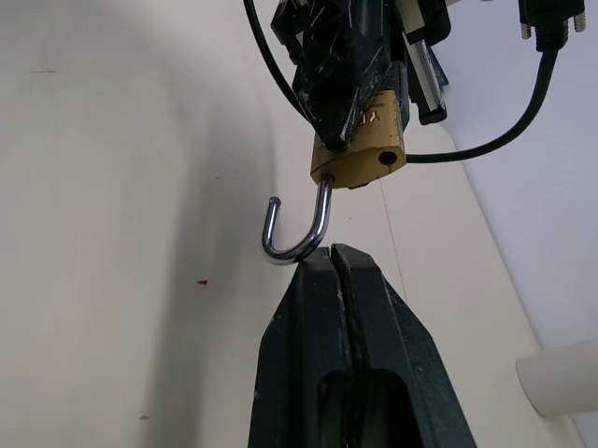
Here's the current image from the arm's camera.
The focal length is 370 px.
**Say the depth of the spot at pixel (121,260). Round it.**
17 cm

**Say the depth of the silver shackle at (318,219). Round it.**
9 cm

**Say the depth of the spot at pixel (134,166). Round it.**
21 cm

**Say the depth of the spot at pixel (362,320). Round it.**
6 cm

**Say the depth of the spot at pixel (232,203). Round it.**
24 cm

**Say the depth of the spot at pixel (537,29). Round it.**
13 cm

